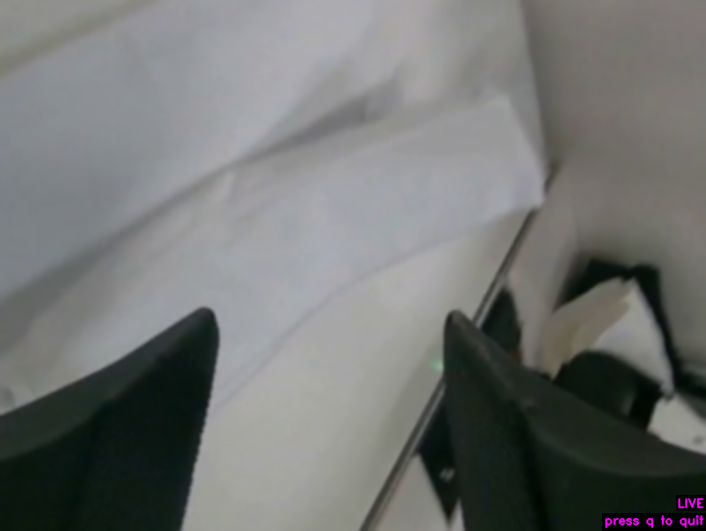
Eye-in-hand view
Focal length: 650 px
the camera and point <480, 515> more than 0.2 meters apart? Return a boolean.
false
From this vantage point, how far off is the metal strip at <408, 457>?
0.510 meters
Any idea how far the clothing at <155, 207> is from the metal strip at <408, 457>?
0.316 meters
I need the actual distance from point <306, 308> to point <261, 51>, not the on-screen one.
0.136 meters
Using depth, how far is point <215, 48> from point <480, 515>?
0.257 meters
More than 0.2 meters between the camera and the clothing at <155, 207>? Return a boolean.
true
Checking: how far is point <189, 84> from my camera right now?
0.291 meters
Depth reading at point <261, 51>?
0.326 meters
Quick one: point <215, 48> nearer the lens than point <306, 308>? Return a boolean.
true
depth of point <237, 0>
0.308 meters
